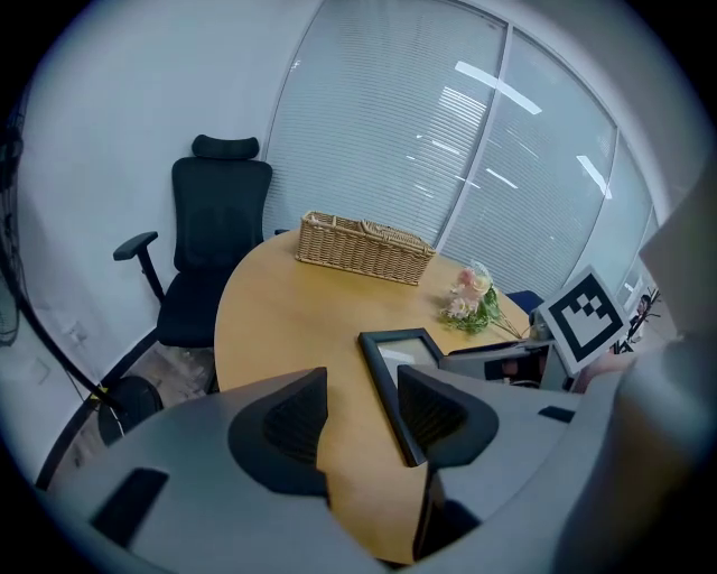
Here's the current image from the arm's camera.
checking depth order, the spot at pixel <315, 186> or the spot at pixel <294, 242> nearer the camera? spot at pixel <294, 242>
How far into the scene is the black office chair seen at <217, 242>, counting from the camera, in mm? 657
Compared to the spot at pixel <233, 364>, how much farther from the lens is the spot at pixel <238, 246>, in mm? 587
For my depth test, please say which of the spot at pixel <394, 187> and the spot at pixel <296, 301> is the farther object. spot at pixel <394, 187>
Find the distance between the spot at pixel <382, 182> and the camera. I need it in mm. 733
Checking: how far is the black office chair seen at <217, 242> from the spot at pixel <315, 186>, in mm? 559
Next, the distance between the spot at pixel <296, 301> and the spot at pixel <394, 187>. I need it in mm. 752
